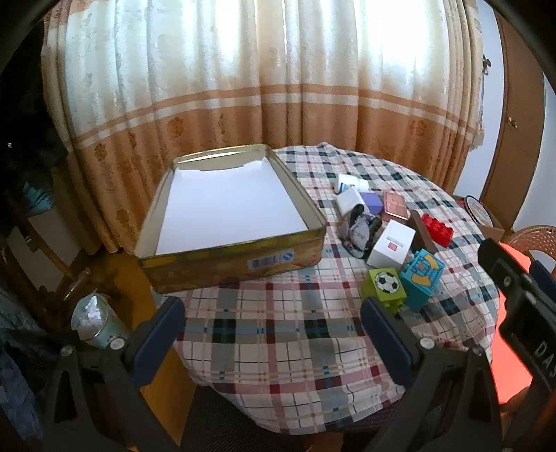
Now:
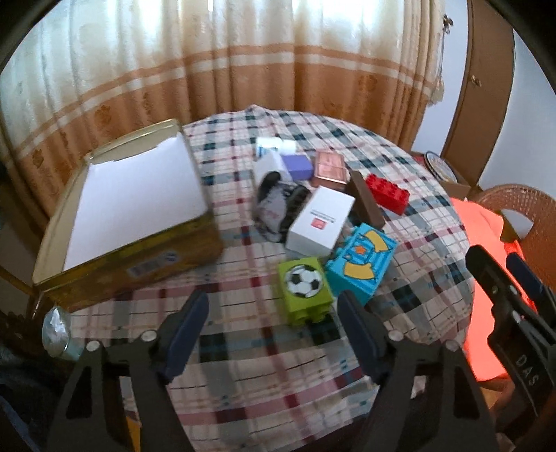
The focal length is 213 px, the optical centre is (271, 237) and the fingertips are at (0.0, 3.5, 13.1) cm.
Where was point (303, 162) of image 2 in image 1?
[375, 199]
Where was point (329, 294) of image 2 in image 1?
[404, 292]
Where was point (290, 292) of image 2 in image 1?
[379, 288]
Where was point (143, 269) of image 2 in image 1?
[261, 263]
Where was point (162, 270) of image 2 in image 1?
[274, 267]
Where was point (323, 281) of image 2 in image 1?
[399, 284]
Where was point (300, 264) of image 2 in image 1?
[383, 271]
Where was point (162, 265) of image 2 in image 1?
[277, 262]
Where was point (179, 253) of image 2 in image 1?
[294, 254]
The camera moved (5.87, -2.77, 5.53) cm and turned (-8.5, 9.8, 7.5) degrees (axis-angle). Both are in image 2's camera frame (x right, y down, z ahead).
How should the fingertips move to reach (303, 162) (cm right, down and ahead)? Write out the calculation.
Match in image 1: (375, 199)
Lens distortion: too large to triangulate
Estimated depth ≈ 26.4 cm
Right of the camera ≈ 4.2 cm
Down from the camera ≈ -9.8 cm
Offset = (right, down, depth) - fingertips = (4.2, -9.8, 26.4) - (0.0, 3.5, 13.1) = (4.2, -13.3, 13.3) cm
Is that point where the fingertips would close? no
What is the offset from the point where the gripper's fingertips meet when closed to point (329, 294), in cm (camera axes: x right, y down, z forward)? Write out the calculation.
Match in image 1: (404, 292)
Lens distortion: too large to triangulate
Estimated depth ≈ 13.6 cm
Right of the camera ≈ 3.9 cm
Down from the camera ≈ 3.8 cm
Offset = (right, down, depth) - fingertips = (3.9, 3.8, 13.6) - (0.0, 3.5, 13.1) = (3.9, 0.3, 0.5) cm
Is that point where the fingertips would close? maybe
